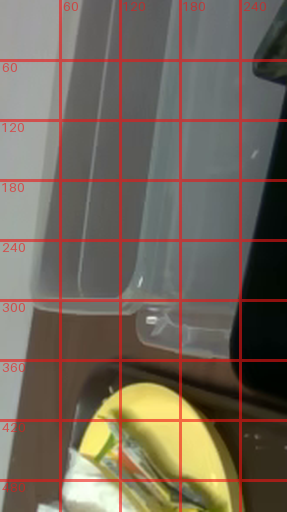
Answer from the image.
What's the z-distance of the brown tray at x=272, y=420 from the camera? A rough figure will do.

The depth is 0.31 m.

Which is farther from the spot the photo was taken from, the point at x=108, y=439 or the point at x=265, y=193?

Looks like the point at x=108, y=439.

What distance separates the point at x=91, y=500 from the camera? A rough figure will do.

0.39 m.

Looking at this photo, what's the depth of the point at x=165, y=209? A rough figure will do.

The point at x=165, y=209 sits about 0.27 m away.

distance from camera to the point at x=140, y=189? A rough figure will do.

0.41 m from the camera.

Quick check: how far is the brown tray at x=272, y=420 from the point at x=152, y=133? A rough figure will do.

They're about 0.21 m apart.

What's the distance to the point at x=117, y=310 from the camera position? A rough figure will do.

Looks like 0.28 m.

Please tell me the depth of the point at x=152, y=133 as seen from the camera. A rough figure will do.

Estimated at 0.42 m.

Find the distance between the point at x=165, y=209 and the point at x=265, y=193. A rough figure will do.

approx 0.05 m

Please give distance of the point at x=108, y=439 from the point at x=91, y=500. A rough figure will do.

0.05 m or so.

